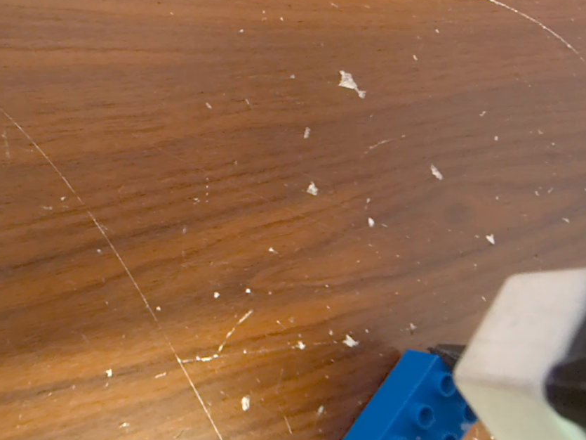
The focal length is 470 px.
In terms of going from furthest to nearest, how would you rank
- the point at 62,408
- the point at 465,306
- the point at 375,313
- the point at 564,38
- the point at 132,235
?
the point at 564,38 > the point at 465,306 > the point at 375,313 > the point at 132,235 > the point at 62,408

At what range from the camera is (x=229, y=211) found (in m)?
0.199

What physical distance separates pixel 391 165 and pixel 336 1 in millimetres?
80

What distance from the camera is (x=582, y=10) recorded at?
337 millimetres

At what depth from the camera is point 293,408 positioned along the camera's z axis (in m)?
0.204

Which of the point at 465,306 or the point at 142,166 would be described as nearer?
the point at 142,166

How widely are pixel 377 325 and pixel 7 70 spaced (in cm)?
18.7

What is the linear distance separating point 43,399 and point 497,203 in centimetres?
24.0

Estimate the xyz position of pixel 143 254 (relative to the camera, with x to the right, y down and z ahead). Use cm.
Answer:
(-5.9, 1.3, 17.7)

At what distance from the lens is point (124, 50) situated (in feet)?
0.600

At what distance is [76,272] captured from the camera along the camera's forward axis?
0.163 meters

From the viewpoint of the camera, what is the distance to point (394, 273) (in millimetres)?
240

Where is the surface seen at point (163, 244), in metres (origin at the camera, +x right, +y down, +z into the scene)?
(-0.052, 0.010, 0.182)

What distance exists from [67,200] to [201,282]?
6.1 cm

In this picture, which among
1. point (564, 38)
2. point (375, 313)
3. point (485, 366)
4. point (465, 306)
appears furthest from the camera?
point (564, 38)

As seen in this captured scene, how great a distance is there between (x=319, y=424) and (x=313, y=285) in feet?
0.181

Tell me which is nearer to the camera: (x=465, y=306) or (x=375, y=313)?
(x=375, y=313)

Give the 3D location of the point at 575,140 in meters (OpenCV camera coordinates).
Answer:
(0.157, -0.043, 0.320)

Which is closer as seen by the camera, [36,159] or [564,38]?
[36,159]

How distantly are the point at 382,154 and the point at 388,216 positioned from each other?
2.8 centimetres

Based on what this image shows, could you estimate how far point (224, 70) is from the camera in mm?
205

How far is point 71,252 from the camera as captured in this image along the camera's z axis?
16.3cm

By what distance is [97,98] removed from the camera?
0.574 ft
